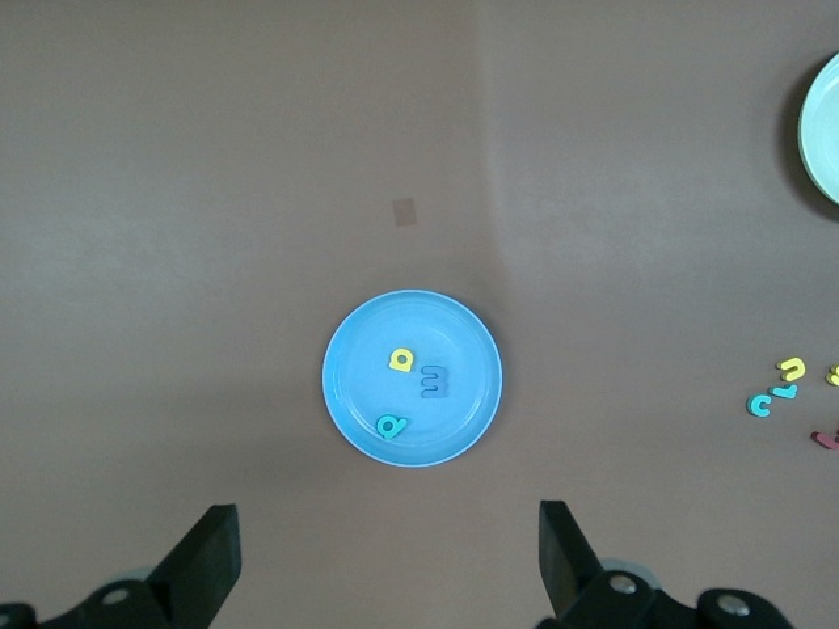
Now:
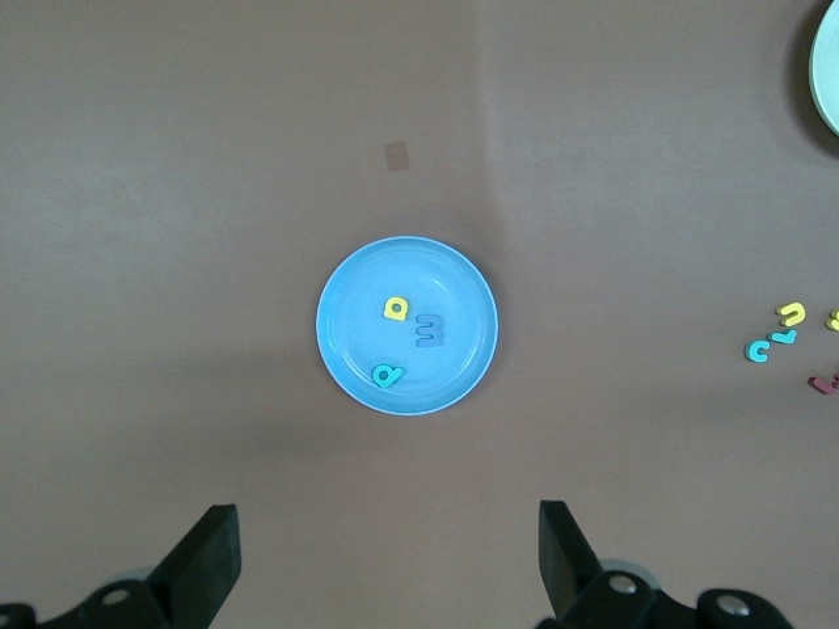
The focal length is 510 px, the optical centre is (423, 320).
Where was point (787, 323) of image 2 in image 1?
[787, 377]
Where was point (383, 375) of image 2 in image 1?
[387, 426]
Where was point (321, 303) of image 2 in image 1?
[328, 354]
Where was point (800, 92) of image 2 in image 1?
[790, 156]
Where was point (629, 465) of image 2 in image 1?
[634, 519]
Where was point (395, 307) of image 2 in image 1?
[400, 358]
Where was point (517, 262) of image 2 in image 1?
[520, 316]
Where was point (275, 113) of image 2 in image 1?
[288, 170]
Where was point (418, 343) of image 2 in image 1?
[423, 395]
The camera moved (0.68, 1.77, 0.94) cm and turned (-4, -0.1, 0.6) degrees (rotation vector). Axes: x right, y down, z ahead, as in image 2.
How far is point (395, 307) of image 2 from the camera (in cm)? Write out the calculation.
In image 1: (400, 358)
Lens distortion: small
Without the rotation = (400, 358) rotated by (4, 0.1, -0.6) degrees = (401, 323)
Parallax in y = 323 - 307 = 16 px
Pixels from centre = 323 - 320 = 3 px
Depth = (focal length * move down - pixels from centre * move ahead) / parallax = (510 * 1.77 - 3 * 0.94) / 16 = (902.7 - 2.82) / 16 = 899.88 / 16 = 56.2 cm
